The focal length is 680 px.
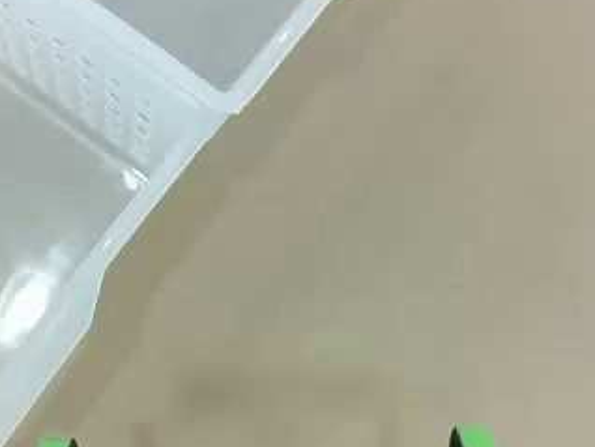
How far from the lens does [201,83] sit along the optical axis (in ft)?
0.644

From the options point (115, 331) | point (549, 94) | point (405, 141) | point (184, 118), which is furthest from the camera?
point (549, 94)

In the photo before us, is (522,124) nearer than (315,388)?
No

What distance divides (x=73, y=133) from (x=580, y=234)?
0.230m

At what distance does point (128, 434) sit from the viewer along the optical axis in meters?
0.243

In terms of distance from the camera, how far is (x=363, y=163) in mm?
284

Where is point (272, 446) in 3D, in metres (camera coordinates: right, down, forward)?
(-0.009, 0.086, 0.254)

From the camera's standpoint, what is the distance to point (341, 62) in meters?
0.291

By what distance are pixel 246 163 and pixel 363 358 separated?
91mm

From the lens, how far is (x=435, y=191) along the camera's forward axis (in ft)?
0.947

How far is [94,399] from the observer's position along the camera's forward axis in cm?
24.3

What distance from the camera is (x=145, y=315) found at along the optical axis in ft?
0.831

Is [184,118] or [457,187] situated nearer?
[184,118]

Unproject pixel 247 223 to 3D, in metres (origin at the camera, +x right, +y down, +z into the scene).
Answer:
(-0.020, 0.000, 0.269)

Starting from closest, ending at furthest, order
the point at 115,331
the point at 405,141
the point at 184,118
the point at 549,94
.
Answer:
the point at 184,118 → the point at 115,331 → the point at 405,141 → the point at 549,94

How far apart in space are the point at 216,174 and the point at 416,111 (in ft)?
0.306

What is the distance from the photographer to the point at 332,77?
11.35 inches

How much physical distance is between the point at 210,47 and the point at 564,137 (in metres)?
0.171

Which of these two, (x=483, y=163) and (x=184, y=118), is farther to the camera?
(x=483, y=163)

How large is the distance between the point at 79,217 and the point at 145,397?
7.4 centimetres

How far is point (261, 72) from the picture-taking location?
0.202 meters

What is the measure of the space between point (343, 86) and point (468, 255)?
90 millimetres

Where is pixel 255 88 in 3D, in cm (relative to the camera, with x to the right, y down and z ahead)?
(-1.2, -4.0, 20.1)
